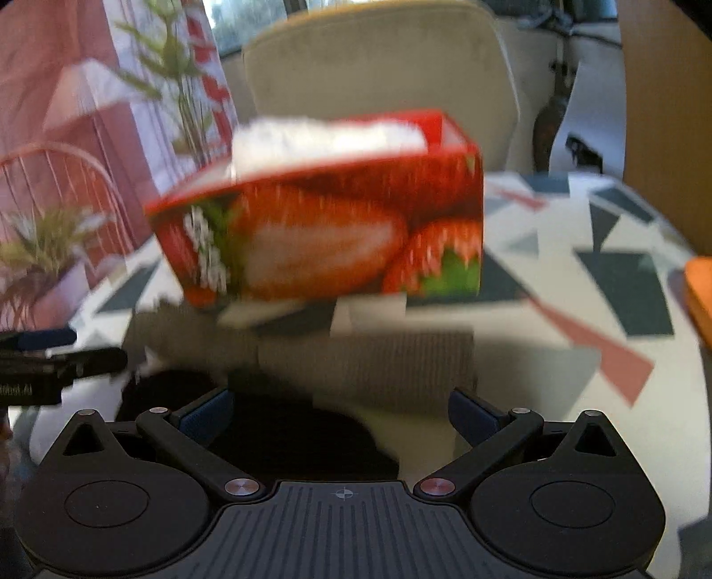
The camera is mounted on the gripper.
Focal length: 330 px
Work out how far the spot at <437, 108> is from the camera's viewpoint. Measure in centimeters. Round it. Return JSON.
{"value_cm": 44}
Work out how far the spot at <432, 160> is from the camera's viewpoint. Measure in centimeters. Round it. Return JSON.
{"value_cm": 21}
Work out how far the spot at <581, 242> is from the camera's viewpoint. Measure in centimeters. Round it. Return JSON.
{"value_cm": 31}
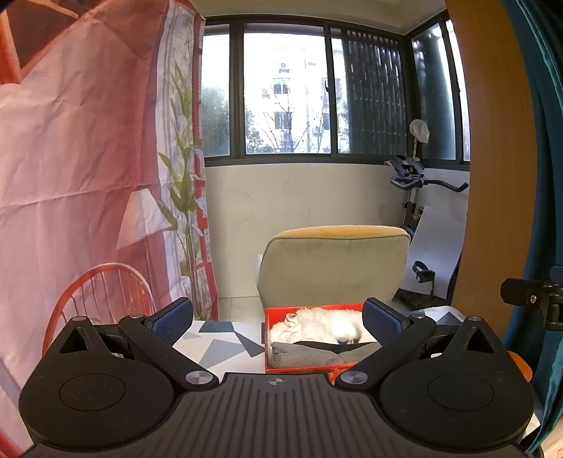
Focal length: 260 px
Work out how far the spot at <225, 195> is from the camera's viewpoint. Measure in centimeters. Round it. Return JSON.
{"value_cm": 187}
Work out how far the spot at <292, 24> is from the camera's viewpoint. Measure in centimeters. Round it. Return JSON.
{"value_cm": 170}
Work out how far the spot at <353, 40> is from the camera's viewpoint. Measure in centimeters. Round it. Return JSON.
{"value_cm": 179}
